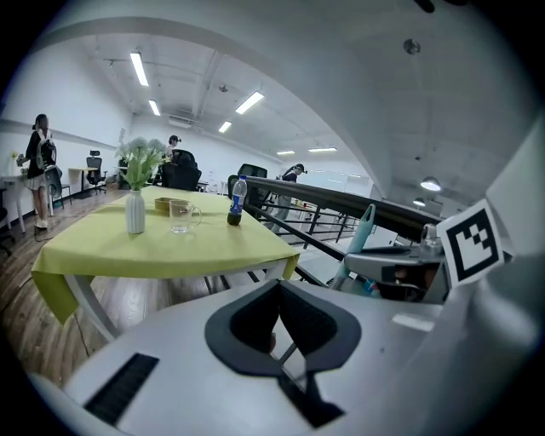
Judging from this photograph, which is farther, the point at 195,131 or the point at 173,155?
the point at 195,131

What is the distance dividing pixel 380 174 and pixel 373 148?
150.3 centimetres

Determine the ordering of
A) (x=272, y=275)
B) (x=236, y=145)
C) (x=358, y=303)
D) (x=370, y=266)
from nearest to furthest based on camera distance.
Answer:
(x=358, y=303), (x=370, y=266), (x=272, y=275), (x=236, y=145)

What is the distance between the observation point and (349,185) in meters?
4.423

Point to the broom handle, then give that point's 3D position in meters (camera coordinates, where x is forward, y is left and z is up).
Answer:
(361, 234), at (0.168, -0.127, -0.025)

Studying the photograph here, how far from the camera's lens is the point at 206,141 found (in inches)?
186.31

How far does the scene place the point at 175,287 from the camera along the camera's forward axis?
872 mm

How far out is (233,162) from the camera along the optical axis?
559.1 centimetres

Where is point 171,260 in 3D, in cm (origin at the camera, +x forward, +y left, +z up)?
(24.6, 24.2, -10.0)

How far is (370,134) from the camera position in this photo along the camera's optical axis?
5.798 feet

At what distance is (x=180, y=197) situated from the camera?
80.7 centimetres

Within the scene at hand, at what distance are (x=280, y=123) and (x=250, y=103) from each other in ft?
5.745

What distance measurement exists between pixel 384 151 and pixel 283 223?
10.641 feet

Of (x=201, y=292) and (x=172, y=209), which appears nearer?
(x=172, y=209)

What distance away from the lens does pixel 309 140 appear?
4600 mm

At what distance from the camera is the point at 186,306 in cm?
6.1

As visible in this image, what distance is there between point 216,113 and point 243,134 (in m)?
1.645

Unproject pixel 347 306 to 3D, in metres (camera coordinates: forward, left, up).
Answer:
(0.061, -0.043, -0.053)
